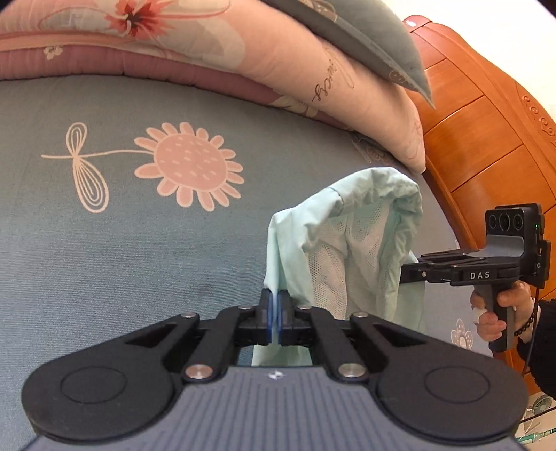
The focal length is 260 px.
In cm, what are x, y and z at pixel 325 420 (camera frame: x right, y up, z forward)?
(1.0, -3.9, 4.0)

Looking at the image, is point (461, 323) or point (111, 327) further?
point (461, 323)

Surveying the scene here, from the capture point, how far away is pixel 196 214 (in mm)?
269

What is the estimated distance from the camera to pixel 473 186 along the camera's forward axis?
2.446 ft

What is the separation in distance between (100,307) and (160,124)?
24.1 centimetres

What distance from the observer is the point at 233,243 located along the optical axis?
0.915ft

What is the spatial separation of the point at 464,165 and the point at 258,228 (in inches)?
34.96

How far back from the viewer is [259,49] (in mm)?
322

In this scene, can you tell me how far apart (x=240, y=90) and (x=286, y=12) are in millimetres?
186

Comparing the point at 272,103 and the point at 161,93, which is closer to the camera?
the point at 161,93

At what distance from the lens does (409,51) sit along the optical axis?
0.465 meters

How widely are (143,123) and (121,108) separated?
45 millimetres

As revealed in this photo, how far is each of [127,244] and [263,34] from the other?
0.340 meters

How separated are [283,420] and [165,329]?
0.059 m

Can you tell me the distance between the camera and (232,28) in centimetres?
28.3

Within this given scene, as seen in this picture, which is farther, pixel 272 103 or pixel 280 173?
pixel 272 103

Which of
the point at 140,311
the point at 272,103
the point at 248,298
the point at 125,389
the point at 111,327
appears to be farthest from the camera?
the point at 272,103

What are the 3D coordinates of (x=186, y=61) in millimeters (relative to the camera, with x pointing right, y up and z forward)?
(-138, 253, 321)

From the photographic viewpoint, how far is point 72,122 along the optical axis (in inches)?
8.84

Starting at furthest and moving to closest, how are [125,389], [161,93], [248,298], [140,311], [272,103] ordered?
[272,103] > [161,93] > [248,298] > [140,311] > [125,389]

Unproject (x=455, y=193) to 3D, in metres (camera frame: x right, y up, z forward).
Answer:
(0.663, 0.124, 0.800)

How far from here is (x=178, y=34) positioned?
0.847ft

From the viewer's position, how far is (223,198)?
0.302 m
